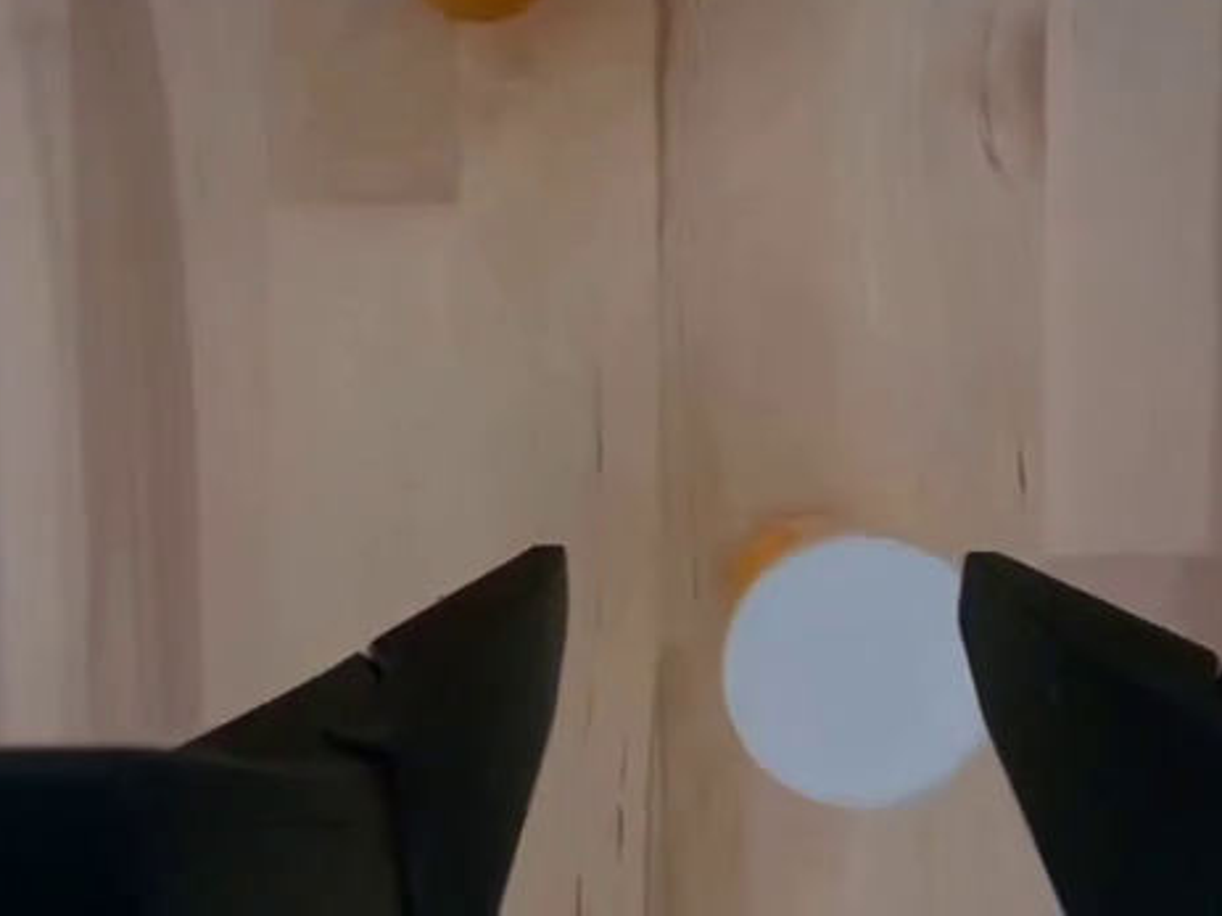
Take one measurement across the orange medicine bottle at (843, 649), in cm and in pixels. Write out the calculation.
Actual size ≈ 4.5 cm
Edges: (825, 535), (869, 809)
Size in the image = √((869 - 825)² + (809 - 535)²) = 278 px
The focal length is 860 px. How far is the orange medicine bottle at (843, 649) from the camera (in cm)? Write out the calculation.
Distance from the camera = focal length · actual size / size in the image = 860 · 4.5 / 278 = 13.9 cm
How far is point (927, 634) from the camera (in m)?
0.136
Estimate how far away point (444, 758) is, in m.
0.068
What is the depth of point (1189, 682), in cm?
7.0
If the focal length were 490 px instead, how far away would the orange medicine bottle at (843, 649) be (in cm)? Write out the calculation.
Distance from the camera = focal length · actual size / size in the image = 490 · 4.5 / 278 = 7.9 cm
